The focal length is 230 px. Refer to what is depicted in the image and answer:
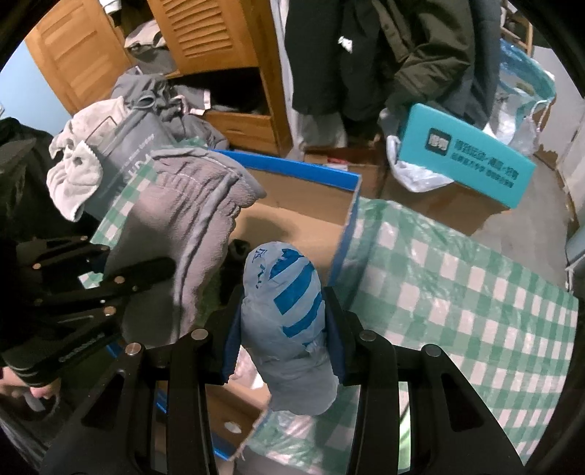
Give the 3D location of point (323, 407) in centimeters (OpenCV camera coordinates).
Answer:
(2.2, 9.4, 9.6)

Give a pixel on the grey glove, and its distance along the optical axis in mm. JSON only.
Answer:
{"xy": [190, 234], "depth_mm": 148}

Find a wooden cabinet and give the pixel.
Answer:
(205, 44)

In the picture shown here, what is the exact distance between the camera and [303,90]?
454mm

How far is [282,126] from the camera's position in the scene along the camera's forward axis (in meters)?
0.77

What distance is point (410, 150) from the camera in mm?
396

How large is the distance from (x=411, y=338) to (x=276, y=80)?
77.1 cm

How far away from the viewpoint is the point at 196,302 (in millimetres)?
167

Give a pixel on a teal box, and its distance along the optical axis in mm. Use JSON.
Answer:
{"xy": [464, 161], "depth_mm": 338}

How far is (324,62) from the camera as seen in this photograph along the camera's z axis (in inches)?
15.03

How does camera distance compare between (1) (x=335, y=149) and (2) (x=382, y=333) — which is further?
(1) (x=335, y=149)

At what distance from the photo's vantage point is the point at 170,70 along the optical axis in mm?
708

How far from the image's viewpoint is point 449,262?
0.26m

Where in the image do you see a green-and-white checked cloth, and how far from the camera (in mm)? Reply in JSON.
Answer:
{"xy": [457, 292], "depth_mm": 248}

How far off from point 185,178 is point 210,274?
0.07 metres

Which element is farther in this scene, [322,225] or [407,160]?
[407,160]

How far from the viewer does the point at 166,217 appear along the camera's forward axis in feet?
0.45

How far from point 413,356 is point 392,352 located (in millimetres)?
13

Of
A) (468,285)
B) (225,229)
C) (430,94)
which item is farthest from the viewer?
(430,94)

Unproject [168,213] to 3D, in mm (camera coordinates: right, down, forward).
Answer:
(-78, -15, 138)

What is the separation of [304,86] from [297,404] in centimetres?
56.5
